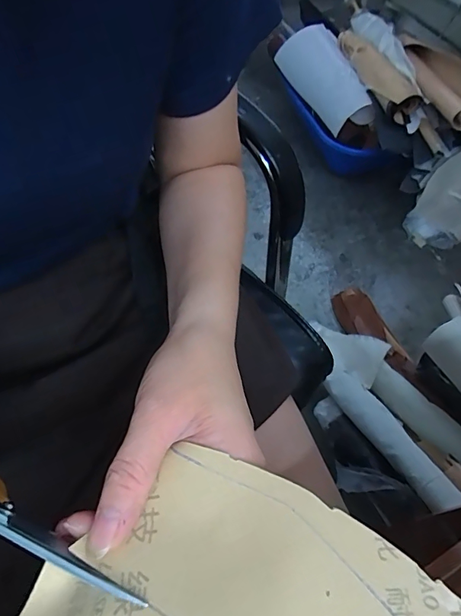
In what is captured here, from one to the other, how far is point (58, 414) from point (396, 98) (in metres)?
1.100

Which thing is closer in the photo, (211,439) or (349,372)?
(211,439)

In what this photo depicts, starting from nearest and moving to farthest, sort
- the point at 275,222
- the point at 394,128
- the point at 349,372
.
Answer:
1. the point at 275,222
2. the point at 349,372
3. the point at 394,128

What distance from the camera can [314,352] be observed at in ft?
1.772

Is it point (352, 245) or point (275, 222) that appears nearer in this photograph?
point (275, 222)

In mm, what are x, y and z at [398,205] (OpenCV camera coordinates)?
(509, -311, 1279)

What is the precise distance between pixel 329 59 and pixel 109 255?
3.721ft

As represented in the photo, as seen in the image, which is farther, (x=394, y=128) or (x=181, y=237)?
(x=394, y=128)

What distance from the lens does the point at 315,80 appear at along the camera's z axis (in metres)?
1.229

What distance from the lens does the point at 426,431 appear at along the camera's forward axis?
0.754 metres

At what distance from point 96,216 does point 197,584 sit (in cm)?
28.3

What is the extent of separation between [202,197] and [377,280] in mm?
917

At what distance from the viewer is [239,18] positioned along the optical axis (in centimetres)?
29.0

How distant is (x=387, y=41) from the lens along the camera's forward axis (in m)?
1.190

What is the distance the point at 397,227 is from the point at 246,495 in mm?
1222

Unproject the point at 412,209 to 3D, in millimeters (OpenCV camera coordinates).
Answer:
(517, -281, 1202)

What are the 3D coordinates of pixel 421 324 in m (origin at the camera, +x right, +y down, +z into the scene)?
(0.481, 0.043, 1.067)

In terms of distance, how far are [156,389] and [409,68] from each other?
128.3 cm

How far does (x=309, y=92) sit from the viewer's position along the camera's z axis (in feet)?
4.075

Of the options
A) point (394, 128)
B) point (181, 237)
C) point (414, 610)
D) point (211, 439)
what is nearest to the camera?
point (414, 610)

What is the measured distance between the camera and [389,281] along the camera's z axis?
114.0 centimetres

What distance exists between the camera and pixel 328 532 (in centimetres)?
16.2

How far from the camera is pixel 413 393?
794 mm
